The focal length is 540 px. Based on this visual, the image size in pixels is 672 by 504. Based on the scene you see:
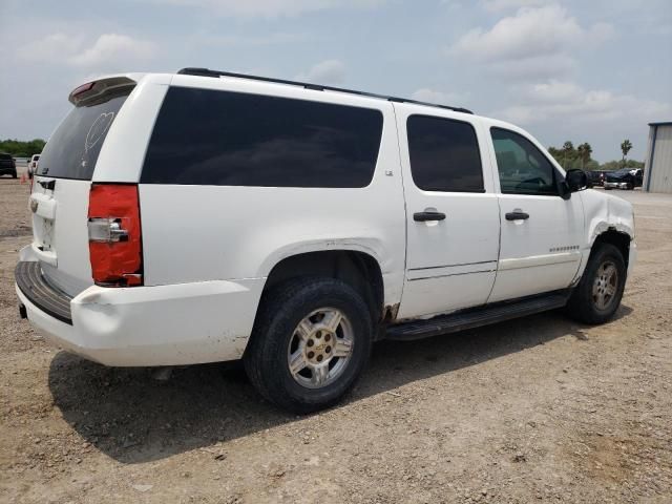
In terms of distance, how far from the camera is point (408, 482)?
8.77 feet

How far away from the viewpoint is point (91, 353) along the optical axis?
8.90ft

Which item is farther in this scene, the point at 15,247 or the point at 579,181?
the point at 15,247

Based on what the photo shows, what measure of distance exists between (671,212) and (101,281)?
20.6 metres

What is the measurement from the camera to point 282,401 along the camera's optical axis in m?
3.21

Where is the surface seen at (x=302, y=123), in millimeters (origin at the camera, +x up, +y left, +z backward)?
(786, 202, -3283)

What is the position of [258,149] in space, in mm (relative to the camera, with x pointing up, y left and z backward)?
(584, 440, -3064)

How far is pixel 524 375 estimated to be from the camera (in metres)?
4.09

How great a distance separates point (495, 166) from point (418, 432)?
227 cm

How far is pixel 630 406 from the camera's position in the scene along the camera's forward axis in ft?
11.7

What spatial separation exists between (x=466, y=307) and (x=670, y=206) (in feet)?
72.6

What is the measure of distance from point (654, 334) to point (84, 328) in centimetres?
499

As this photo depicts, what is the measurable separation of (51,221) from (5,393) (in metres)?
1.24

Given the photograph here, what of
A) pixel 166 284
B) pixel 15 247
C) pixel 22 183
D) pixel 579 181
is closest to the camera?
pixel 166 284

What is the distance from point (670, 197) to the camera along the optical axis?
29.6 metres

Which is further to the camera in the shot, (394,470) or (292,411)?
(292,411)

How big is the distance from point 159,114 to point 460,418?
98.3 inches

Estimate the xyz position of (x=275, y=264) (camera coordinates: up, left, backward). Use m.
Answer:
(-0.07, 0.35, -3.07)

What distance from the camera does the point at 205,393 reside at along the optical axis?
3.61 metres

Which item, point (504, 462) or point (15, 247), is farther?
point (15, 247)

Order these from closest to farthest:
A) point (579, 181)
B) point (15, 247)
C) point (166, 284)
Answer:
point (166, 284)
point (579, 181)
point (15, 247)

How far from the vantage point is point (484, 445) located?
3.03 metres

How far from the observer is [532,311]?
184 inches
